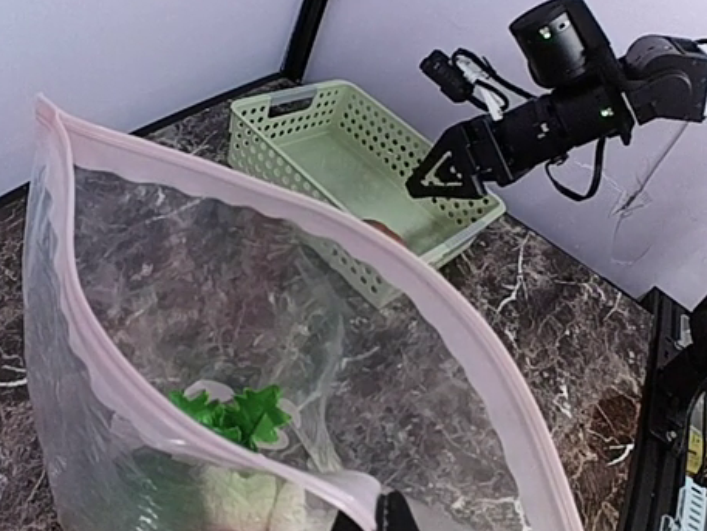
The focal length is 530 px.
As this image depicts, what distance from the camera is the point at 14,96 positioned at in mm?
448

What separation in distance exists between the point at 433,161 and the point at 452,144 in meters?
0.029

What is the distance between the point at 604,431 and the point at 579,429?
0.118 ft

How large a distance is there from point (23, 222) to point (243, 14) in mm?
432

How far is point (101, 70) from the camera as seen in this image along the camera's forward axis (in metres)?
0.535

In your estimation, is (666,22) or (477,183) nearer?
(477,183)

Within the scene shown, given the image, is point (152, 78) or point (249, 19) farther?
point (249, 19)

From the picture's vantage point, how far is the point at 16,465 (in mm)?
325

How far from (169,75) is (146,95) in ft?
0.141

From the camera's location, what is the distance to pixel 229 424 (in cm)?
28.5

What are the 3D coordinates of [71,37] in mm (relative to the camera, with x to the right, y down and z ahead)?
(-298, -234, 468)

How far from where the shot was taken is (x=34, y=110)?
0.482m

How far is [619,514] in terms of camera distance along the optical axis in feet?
1.496

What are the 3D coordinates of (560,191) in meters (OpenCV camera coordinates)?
(0.309, -0.108, 0.744)

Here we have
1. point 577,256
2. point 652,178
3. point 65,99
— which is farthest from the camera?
point 577,256

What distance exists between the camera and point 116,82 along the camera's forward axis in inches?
22.47

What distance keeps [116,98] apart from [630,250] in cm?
77.4

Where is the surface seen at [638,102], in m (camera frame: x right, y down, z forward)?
(0.229, -0.128, 0.370)

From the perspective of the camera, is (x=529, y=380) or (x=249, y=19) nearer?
(x=529, y=380)

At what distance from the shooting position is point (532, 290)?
0.659 m

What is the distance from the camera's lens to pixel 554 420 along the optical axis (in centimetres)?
52.2

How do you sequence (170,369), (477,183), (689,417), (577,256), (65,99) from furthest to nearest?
(577,256), (689,417), (65,99), (477,183), (170,369)

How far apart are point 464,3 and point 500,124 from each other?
14.36 inches
